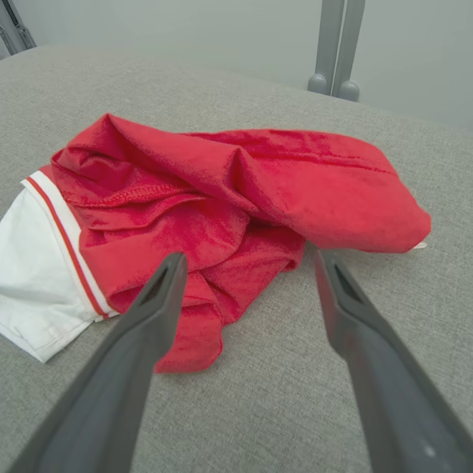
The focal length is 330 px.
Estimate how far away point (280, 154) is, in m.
0.19
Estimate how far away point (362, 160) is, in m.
0.18
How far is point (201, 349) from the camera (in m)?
0.17
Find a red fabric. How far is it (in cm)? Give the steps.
Location: (226, 196)
Edge pixels: (94, 277), (338, 135)
Span in the image = √((338 − 94)² + (277 − 135)²) = 282 px
Real span ≈ 15.3 cm
Distance from the camera = focal length × real span ÷ span in the image = 330 × 15.3 ÷ 282 = 17.9 cm
